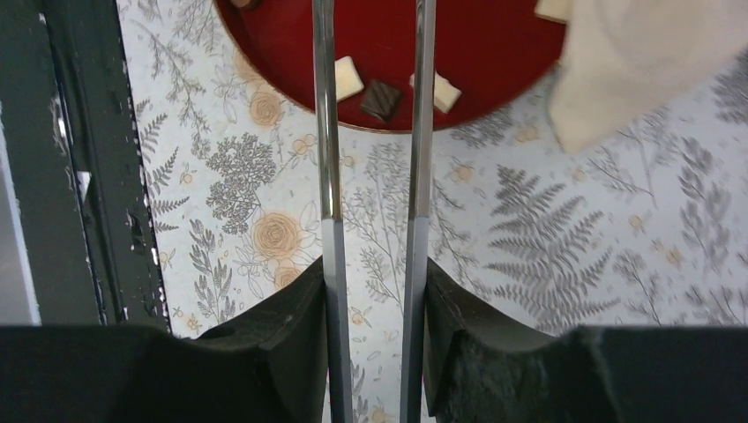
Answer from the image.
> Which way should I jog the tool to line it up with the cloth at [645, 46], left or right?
Right
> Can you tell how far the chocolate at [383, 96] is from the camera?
28.7 centimetres
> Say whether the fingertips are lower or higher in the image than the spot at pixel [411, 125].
Lower
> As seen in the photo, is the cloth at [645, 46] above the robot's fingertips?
Yes
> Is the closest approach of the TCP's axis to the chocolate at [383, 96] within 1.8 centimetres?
No
